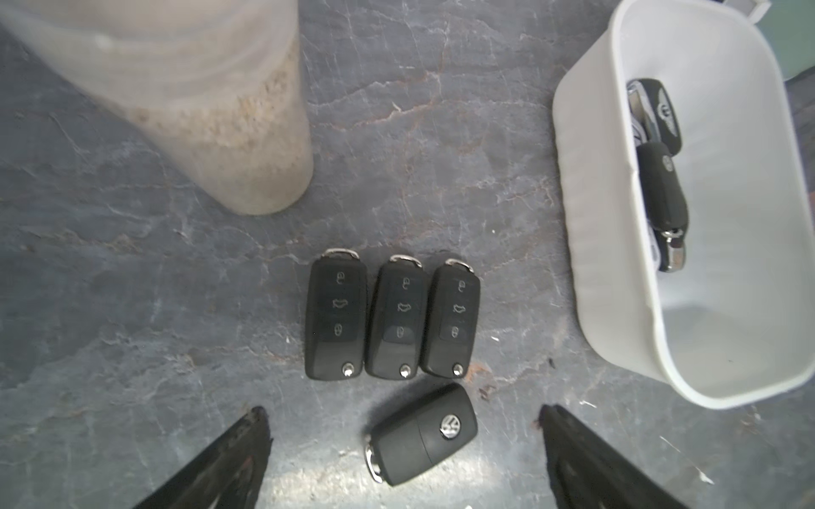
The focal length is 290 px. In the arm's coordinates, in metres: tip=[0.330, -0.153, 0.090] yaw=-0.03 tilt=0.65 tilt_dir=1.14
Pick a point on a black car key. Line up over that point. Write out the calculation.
Black car key: at (434, 426)
Where the gripper would land: (369, 368)
Gap right in the image ≈ 0.038 m
Gap up in the image ≈ -0.033 m
Image right, in the arm's axes = (cos(yaw), sin(yaw)) = (cos(-0.03), sin(-0.03)) = (1.000, -0.030)
Image up, in the arm's axes = (-sin(yaw), cos(yaw)) = (0.030, 1.000)
Move = gap right * image right + gap up * image up = 0.038 * (1.000, -0.030) + (-0.033) * (0.030, 1.000) = (0.037, -0.034) m
New position = tip + move = (0.330, -0.153) + (0.037, -0.034) = (0.367, -0.187) m
Length of the move = sqrt(0.037^2 + (-0.034)^2) = 0.050 m
Lined up already (within 0.02 m)? 0.050 >= 0.02, so no
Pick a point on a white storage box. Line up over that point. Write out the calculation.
White storage box: at (711, 327)
Where the gripper would land: (369, 368)
Gap right in the image ≈ 0.288 m
Gap up in the image ≈ 0.014 m
Image right, in the arm's axes = (cos(yaw), sin(yaw)) = (cos(-0.03), sin(-0.03)) = (1.000, -0.030)
Image up, in the arm's axes = (-sin(yaw), cos(yaw)) = (0.030, 1.000)
Move = gap right * image right + gap up * image up = 0.288 * (1.000, -0.030) + 0.014 * (0.030, 1.000) = (0.288, 0.005) m
New position = tip + move = (0.330, -0.153) + (0.288, 0.005) = (0.618, -0.148) m
Length of the move = sqrt(0.288^2 + 0.005^2) = 0.288 m
Lined up already (within 0.02 m)? 0.288 >= 0.02, so no
